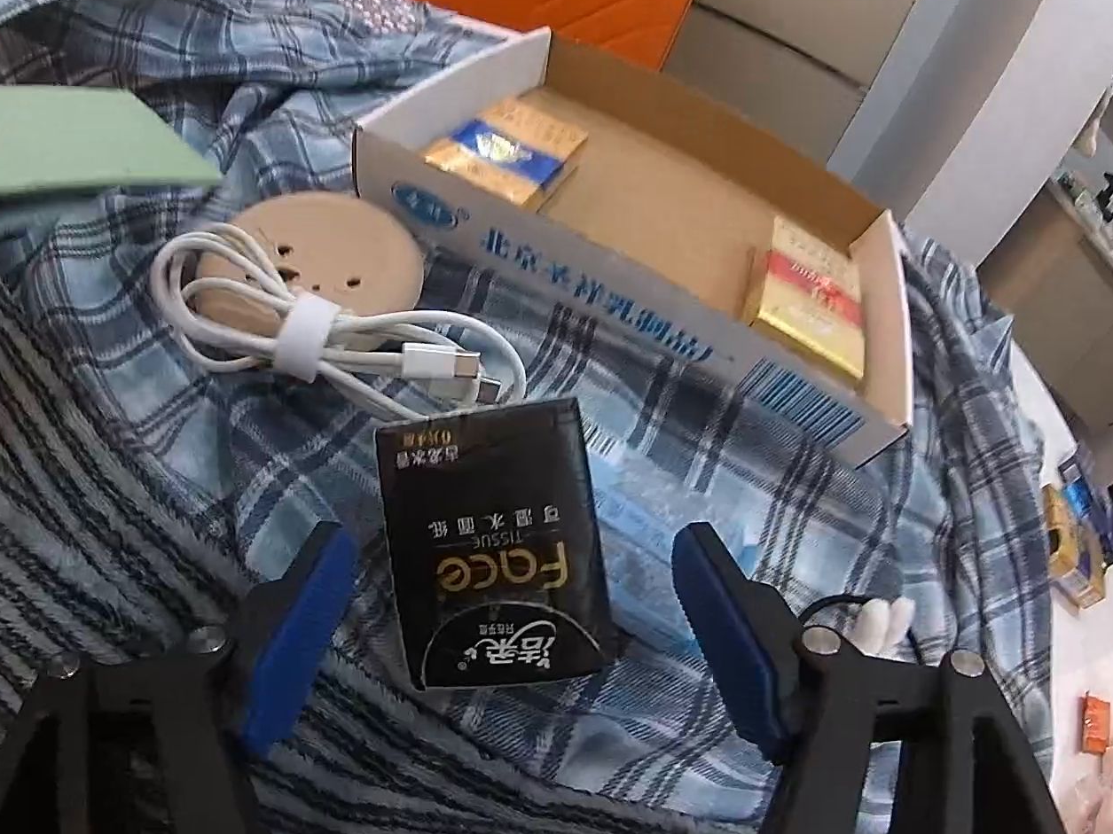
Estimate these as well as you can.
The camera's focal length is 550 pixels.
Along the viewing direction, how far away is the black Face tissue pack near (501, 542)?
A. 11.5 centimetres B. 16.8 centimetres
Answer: A.
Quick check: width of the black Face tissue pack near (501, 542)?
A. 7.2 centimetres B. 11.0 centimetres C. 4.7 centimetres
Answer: C.
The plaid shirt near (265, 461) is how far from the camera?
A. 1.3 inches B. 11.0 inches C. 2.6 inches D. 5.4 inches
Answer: D.
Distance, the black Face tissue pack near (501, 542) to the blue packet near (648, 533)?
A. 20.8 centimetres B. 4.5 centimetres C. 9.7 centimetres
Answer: B.
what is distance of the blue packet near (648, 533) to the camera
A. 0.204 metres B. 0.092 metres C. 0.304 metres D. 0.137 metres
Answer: D.
